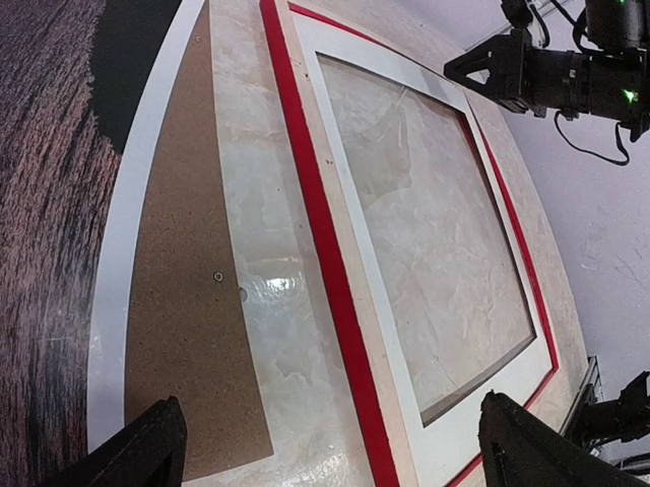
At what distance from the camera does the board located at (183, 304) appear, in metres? 0.153 m
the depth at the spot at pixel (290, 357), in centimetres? 18.3 cm
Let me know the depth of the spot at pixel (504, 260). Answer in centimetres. 39.1 cm
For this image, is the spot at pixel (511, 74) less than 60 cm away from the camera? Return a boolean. true
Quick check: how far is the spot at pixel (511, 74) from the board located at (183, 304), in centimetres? 30.6 cm
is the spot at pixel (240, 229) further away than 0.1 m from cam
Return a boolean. true
